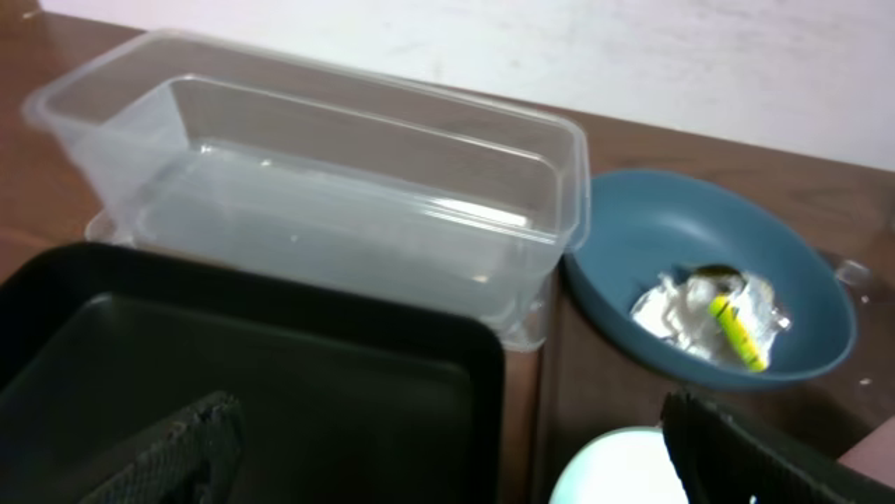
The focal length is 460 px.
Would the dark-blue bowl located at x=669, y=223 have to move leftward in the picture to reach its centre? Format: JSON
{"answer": "yes"}

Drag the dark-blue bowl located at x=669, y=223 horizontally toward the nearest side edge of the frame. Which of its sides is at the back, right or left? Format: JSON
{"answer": "left"}

